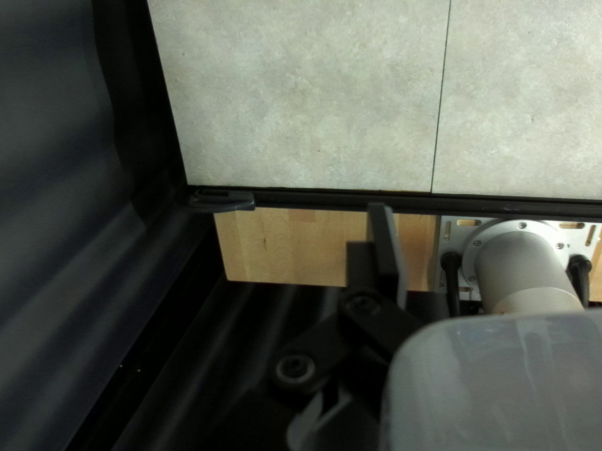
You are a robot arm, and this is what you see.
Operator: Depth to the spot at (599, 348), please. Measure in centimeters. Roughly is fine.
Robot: 7 cm, roughly.
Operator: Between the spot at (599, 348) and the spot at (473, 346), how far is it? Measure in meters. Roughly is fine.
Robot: Around 0.02 m.
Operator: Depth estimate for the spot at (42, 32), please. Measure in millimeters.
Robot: The depth is 501 mm.
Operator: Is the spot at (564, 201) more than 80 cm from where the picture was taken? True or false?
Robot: false
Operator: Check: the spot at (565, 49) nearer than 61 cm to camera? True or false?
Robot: true
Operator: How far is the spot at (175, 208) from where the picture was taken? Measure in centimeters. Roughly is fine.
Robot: I'd estimate 92 cm.
